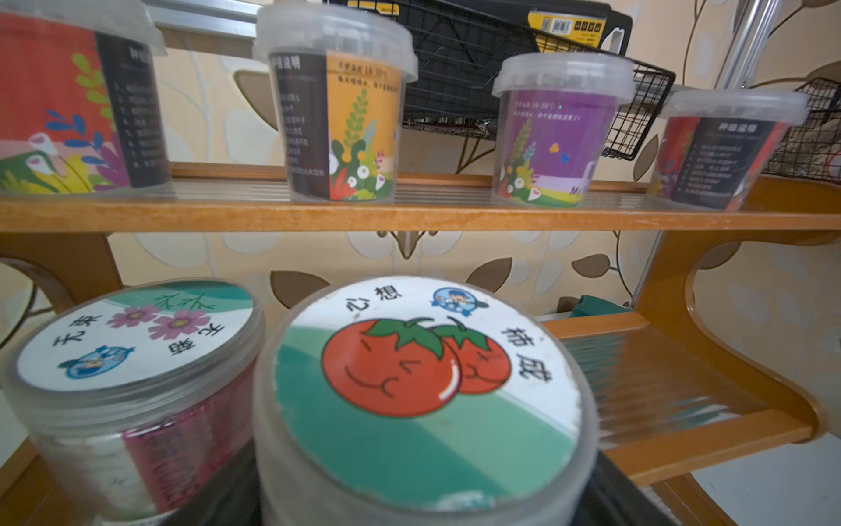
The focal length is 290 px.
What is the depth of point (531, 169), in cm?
15.6
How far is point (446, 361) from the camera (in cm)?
7.2
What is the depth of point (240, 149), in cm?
38.0
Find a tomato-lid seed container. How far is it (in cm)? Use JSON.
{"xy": [425, 406], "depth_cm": 6.1}
